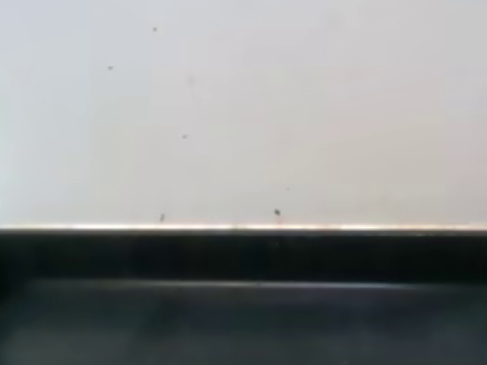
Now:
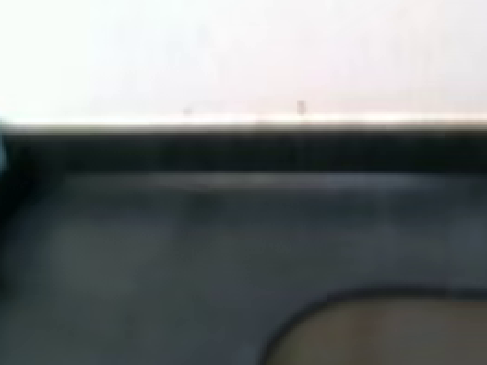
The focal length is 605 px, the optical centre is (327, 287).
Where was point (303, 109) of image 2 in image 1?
[279, 217]
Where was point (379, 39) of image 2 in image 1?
[354, 150]
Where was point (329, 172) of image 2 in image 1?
[303, 278]
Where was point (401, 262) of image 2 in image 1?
[377, 363]
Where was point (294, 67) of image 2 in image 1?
[270, 175]
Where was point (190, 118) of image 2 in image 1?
[165, 225]
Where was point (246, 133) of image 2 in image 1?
[220, 238]
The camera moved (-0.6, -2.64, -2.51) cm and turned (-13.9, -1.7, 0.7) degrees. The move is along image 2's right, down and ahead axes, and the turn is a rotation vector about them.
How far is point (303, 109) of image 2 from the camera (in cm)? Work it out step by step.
In image 1: (279, 217)
Lens distortion: small
With the camera's turn undone = (279, 217) rotated by (13.9, 1.7, -0.7) degrees = (293, 62)
Disparity in y = 62 - 109 = -47 px
Pixels from centre = 62 - 287 = -225 px
Depth = (focal length * move down - pixels from centre * move ahead) / disparity = (605 * (-2.64) - (-225) * (-2.51)) / (-47) = (-1597.2 - 564.75) / (-47) = -2161.95 / (-47) = 46.0 cm
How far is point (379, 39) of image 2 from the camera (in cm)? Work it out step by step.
In image 1: (354, 150)
Lens distortion: small
With the camera's turn undone = (354, 150) rotated by (13.9, 1.7, -0.7) degrees = (373, -18)
Disparity in y = -18 - 39 = -57 px
Pixels from centre = -18 - 287 = -305 px
Depth = (focal length * move down - pixels from centre * move ahead) / disparity = (605 * (-2.64) - (-305) * (-2.51)) / (-57) = (-1597.2 - 765.55) / (-57) = -2362.75 / (-57) = 41.5 cm
